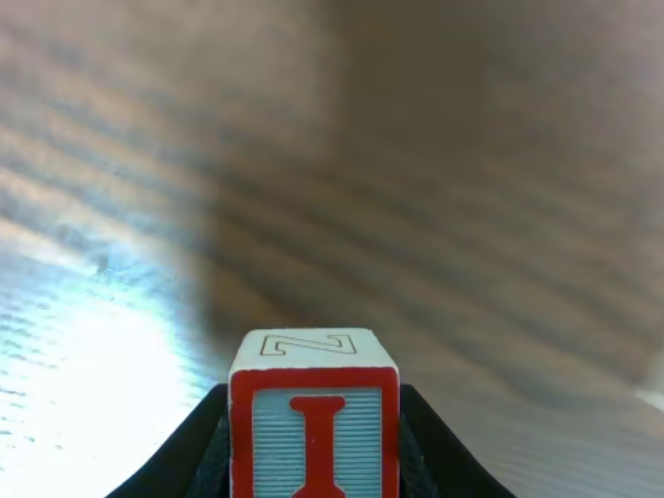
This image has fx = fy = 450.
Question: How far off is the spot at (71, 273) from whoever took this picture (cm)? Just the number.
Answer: 11.7

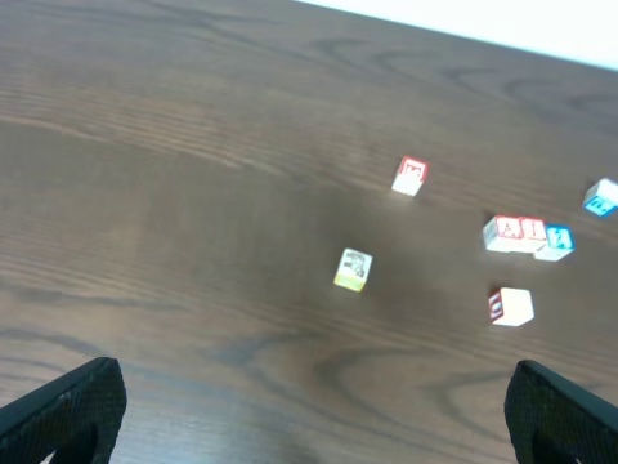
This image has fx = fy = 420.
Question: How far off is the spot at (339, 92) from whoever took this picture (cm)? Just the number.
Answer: 58.7

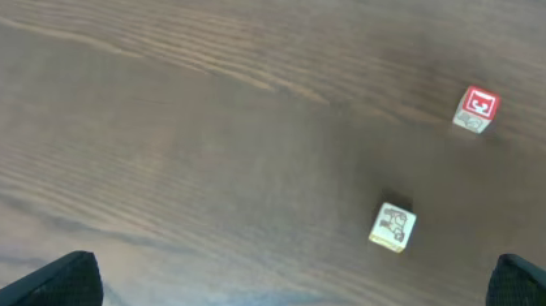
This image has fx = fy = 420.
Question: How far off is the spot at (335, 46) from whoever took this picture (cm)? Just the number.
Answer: 46.8

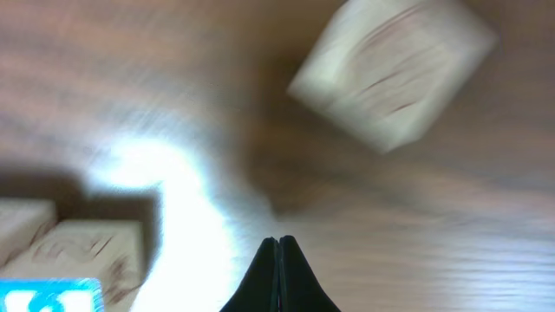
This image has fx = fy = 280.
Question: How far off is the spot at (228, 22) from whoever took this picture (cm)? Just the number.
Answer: 8.8

